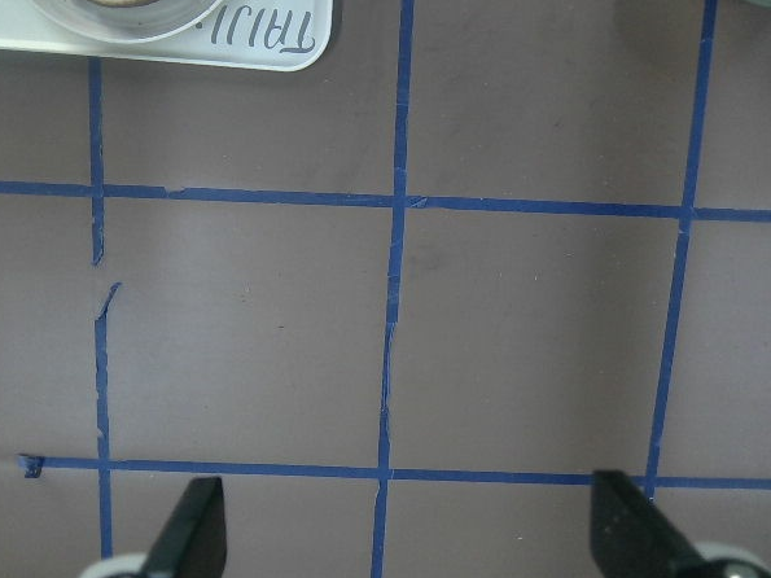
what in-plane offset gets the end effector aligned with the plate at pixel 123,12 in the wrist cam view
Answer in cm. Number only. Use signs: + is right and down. (-19.3, -22.0)
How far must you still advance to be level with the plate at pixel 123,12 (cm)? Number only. 32.5
